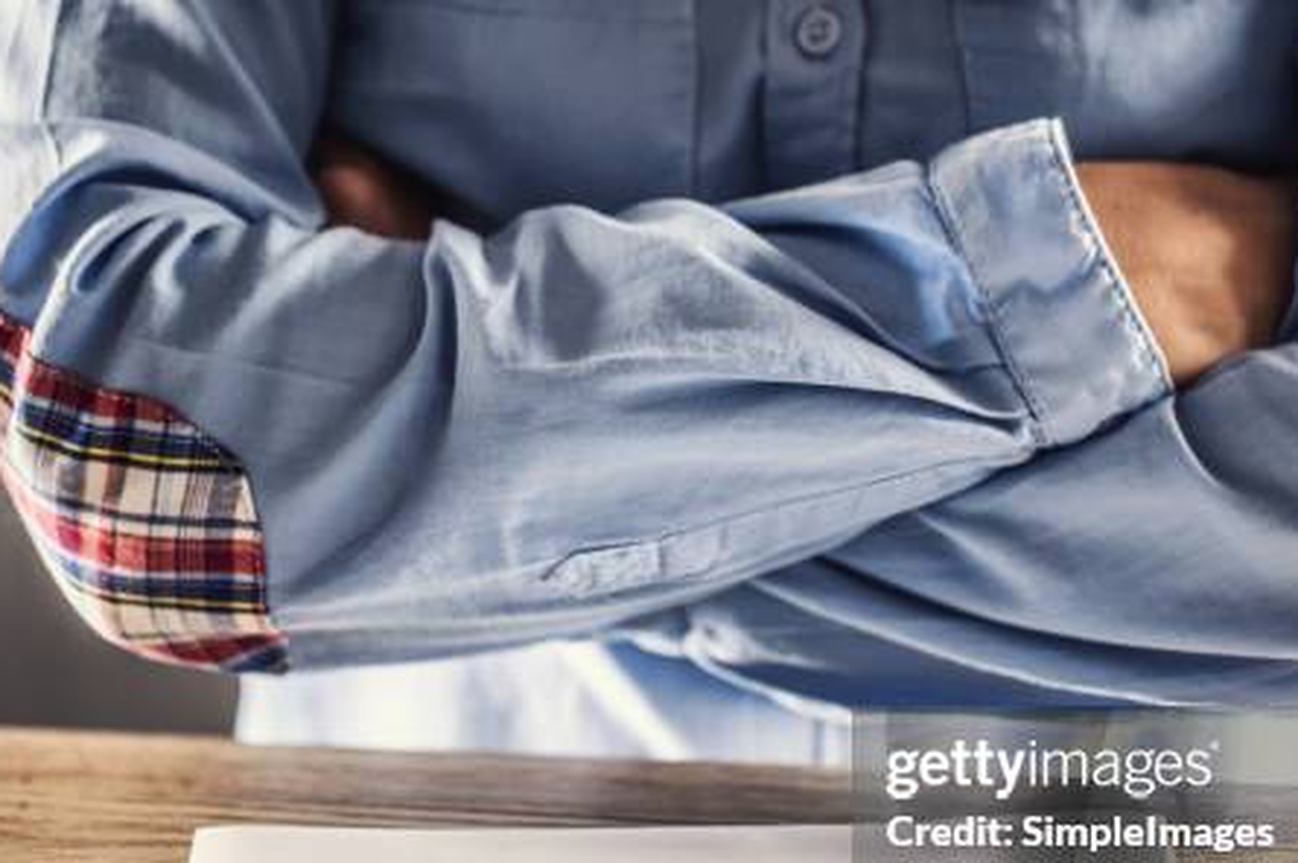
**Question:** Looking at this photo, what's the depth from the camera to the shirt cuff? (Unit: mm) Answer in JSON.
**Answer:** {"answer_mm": 747}

